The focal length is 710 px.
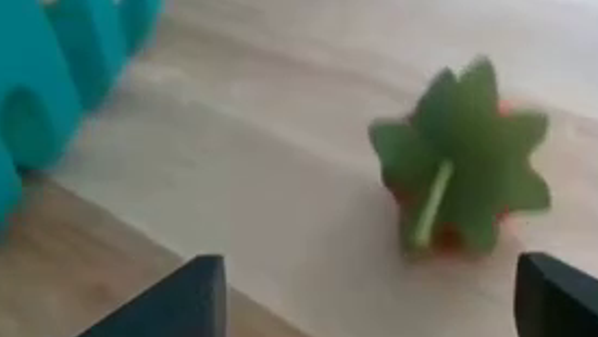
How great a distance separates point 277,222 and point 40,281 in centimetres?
6.0

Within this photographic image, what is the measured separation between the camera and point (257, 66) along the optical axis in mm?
219

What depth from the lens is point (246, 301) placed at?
0.526ft

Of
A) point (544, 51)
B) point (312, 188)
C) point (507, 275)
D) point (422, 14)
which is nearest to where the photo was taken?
point (507, 275)

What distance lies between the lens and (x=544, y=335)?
9.4 cm

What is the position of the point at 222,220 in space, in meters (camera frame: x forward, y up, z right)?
(0.178, -0.013, -0.019)

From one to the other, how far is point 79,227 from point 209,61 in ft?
0.226

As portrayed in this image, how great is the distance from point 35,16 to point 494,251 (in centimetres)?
11.7

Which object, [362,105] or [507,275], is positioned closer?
[507,275]

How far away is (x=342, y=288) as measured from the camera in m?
0.159

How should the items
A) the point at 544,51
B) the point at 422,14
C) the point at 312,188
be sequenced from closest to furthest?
1. the point at 312,188
2. the point at 544,51
3. the point at 422,14

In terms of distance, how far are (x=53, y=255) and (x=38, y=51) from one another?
51 mm

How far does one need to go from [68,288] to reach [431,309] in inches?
3.40

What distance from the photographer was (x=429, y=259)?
6.29 inches

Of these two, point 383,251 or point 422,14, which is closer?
point 383,251

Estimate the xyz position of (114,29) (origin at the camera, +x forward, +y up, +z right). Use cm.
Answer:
(19.8, 3.9, -5.1)

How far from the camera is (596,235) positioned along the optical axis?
156mm

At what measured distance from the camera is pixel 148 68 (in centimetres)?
22.7

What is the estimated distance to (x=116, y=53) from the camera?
0.202m

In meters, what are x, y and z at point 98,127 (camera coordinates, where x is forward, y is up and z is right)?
(0.211, 0.012, -0.059)

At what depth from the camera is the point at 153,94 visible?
21.8 centimetres

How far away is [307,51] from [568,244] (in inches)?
3.98

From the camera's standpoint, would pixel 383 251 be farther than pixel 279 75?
No
